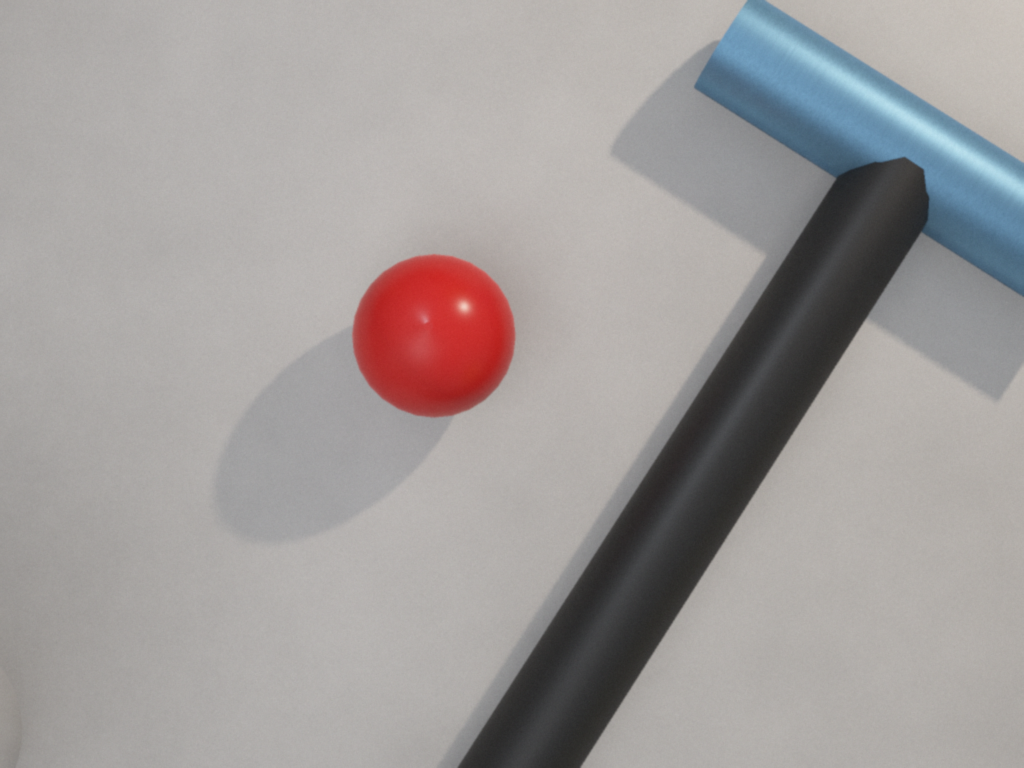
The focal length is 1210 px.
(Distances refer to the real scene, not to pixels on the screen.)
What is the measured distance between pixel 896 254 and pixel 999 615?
9.7 cm

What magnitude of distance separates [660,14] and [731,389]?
10.4 cm

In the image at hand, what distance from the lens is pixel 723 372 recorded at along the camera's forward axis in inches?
11.57

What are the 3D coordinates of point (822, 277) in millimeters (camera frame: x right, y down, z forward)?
(74, -25, 290)

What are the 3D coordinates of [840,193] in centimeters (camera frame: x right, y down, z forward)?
(8.0, -4.7, 29.7)

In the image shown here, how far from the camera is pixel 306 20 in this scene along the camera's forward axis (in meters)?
0.321

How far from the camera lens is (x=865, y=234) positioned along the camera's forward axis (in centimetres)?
29.0

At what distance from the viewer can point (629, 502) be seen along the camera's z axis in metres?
0.297

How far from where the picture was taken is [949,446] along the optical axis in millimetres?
312

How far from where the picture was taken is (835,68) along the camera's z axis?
0.961ft

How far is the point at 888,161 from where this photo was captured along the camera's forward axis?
29.3 cm

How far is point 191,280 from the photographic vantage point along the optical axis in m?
0.316

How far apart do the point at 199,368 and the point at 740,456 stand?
0.139 m

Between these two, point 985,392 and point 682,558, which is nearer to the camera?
point 682,558

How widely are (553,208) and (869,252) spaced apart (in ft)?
0.264

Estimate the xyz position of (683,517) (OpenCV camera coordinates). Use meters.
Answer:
(0.040, 0.031, 0.285)

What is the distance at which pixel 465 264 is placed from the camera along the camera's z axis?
0.287m

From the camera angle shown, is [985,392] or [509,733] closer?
[509,733]

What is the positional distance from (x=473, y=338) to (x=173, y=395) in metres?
0.087

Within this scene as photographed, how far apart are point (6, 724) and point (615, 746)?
0.150 meters
